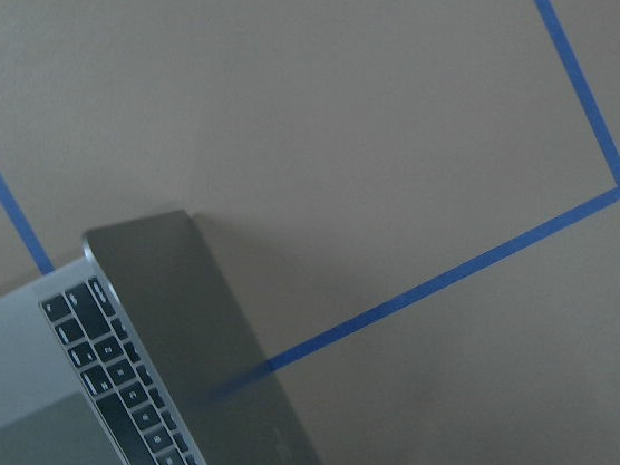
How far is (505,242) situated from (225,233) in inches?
8.00

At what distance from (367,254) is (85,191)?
208mm

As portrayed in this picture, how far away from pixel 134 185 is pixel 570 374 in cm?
34.9

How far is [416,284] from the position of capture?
379 mm

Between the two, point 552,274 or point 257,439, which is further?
point 552,274

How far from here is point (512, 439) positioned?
0.391 m

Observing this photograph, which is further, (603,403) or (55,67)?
(603,403)

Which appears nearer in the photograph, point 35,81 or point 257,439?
point 257,439

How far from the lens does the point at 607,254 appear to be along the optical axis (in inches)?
14.80

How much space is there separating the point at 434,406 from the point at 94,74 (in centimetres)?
34.5

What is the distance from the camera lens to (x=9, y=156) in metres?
0.369

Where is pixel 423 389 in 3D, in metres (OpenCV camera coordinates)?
(0.084, 0.117, 0.387)

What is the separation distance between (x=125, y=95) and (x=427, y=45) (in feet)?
0.709

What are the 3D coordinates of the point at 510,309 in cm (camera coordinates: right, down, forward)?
(14.7, 5.6, 38.1)

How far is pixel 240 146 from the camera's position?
0.369 metres

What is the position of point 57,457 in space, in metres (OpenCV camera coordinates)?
(-0.180, 0.160, 0.370)

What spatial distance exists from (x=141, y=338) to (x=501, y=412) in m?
0.284

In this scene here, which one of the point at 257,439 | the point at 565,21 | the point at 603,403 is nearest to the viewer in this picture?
the point at 257,439

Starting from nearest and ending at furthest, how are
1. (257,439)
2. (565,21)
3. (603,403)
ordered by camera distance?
(257,439)
(565,21)
(603,403)

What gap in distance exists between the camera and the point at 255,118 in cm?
36.7

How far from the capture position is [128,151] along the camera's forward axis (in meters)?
0.369

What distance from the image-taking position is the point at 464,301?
14.96 inches

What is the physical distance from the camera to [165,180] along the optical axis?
0.371 m
